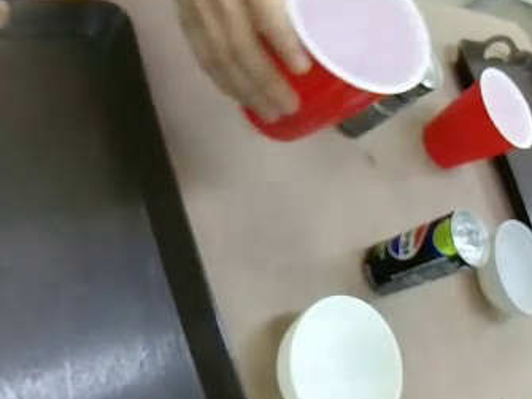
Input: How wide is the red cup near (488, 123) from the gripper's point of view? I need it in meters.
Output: Approximately 0.079 m.
